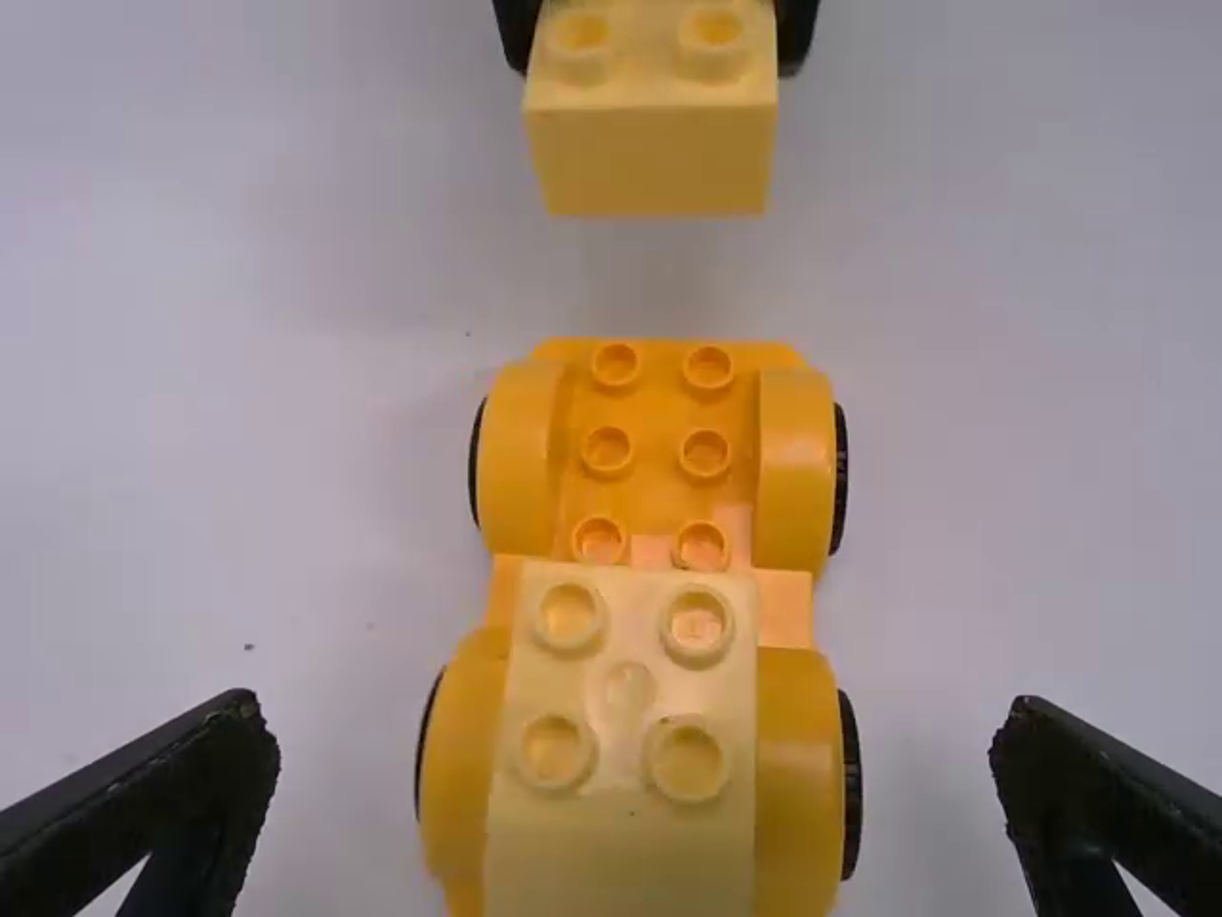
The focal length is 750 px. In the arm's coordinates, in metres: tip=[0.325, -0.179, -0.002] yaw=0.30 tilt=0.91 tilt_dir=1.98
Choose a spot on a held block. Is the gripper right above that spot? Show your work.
Held block: at (652, 155)
Spot straight below the gripper: (631, 736)
Gap right in the image ≈ 0.007 m
Gap up in the image ≈ 0.068 m
Image right, in the arm's axes = (cos(yaw), sin(yaw)) = (cos(0.30), sin(0.30)) = (0.955, 0.296)
Image up, in the arm's axes = (-sin(yaw), cos(yaw)) = (-0.296, 0.955)
Move = gap right * image right + gap up * image up = 0.007 * (0.955, 0.296) + 0.068 * (-0.296, 0.955) = (-0.013, 0.067) m
Goal = tip + move = (0.325, -0.179) + (-0.013, 0.067) = (0.312, -0.112) m
Length of the move = sqrt((-0.013)^2 + 0.067^2) = 0.068 m
Lined up (within 0.02 m)? 0.068 >= 0.02, so no
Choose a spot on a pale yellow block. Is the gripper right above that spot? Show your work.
Pale yellow block: at (625, 841)
Spot straight below the gripper: (631, 736)
Gap right in the image ≈ 0.000 m
Gap up in the image ≈ -0.013 m
Image right, in the arm's axes = (cos(yaw), sin(yaw)) = (cos(0.30), sin(0.30)) = (0.955, 0.296)
Image up, in the arm's axes = (-sin(yaw), cos(yaw)) = (-0.296, 0.955)
Move = gap right * image right + gap up * image up = 0.000 * (0.955, 0.296) + (-0.013) * (-0.296, 0.955) = (0.004, -0.012) m
Goal = tip + move = (0.325, -0.179) + (0.004, -0.012) = (0.329, -0.191) m
Length of the move = sqrt(0.004^2 + (-0.012)^2) = 0.013 m
Lined up (within 0.02 m)? 0.013 < 0.02, so yes
